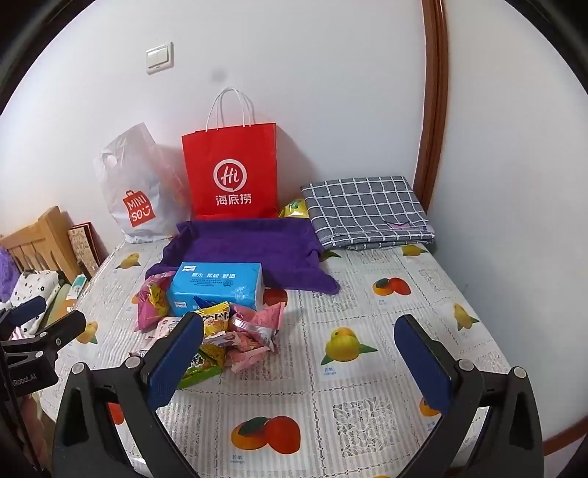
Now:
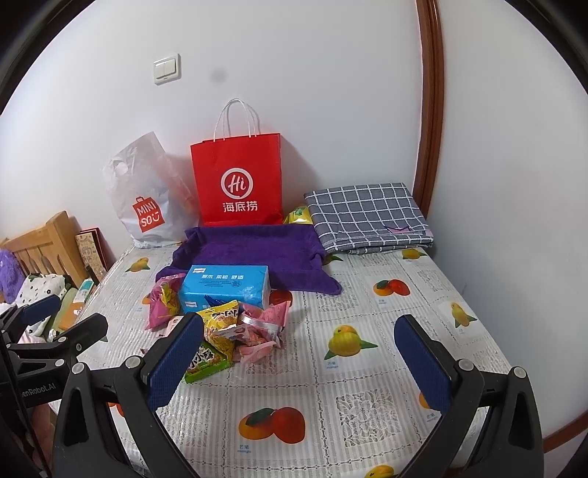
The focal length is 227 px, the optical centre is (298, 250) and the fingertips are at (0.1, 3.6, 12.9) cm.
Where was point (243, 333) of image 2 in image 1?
[234, 340]
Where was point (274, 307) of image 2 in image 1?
[268, 309]
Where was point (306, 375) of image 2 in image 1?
[301, 382]
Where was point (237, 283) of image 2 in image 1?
[229, 282]
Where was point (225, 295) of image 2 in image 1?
[216, 296]
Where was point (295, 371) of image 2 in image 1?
[290, 378]
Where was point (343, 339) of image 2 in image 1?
[341, 342]
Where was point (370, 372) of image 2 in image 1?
[369, 379]
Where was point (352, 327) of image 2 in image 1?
[350, 329]
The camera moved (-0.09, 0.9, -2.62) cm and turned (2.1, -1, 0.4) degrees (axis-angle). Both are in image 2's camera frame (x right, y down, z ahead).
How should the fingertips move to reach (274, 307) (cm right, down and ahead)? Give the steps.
Same point in image 1: (268, 309)
Lens distortion: small
With the camera's turn undone = (268, 309) rotated by (-2.1, 1, -0.4) degrees = (272, 318)
Disparity in y = 318 - 307 = 11 px
Pixels from centre = 318 - 250 = 68 px
Depth = (focal length * move down - pixels from centre * move ahead) / disparity = (227 * 0.9 - 68 * (-2.62)) / 11 = (204.3 - (-178.16)) / 11 = 382.46 / 11 = 34.8 cm
Right of the camera: about -3.8 cm
Down from the camera: about 9.0 cm
From the fingertips = (right, down, depth) - fingertips = (-3.8, 9.0, 34.8) - (0.1, 3.6, 12.9) = (-3.9, 5.4, 21.9) cm
Between the fingers? no
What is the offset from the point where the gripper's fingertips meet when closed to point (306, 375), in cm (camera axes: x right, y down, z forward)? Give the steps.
Same point in image 1: (301, 382)
Lens distortion: too large to triangulate
Depth: about 28.7 cm
Right of the camera: about 1.1 cm
Down from the camera: about 17.8 cm
From the fingertips = (right, down, depth) - fingertips = (1.1, 17.8, 28.7) - (0.1, 3.6, 12.9) = (1.0, 14.2, 15.8) cm
Between the fingers? no
